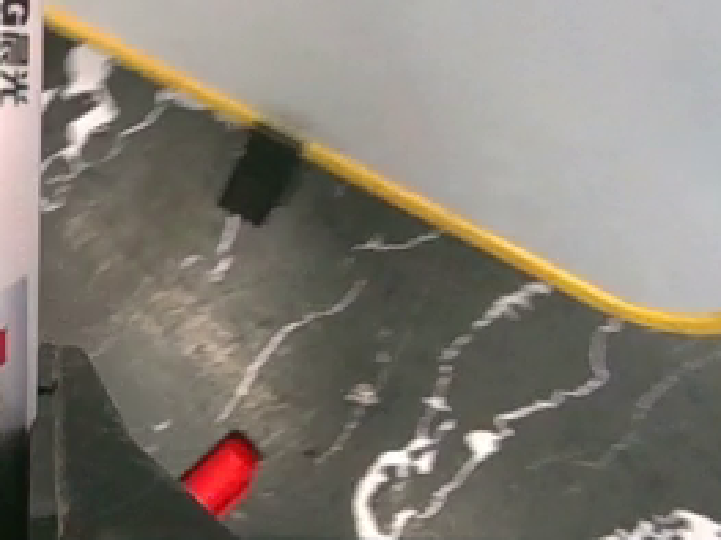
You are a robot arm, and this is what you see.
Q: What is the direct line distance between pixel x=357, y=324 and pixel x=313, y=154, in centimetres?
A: 5.4 centimetres
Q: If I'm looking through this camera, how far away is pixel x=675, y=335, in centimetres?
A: 31.9 centimetres
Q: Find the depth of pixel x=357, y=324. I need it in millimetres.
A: 319 millimetres
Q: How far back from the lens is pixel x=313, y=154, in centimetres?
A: 28.6 centimetres
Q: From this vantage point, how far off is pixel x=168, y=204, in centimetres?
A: 31.4 centimetres
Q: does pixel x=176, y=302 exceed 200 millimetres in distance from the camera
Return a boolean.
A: True
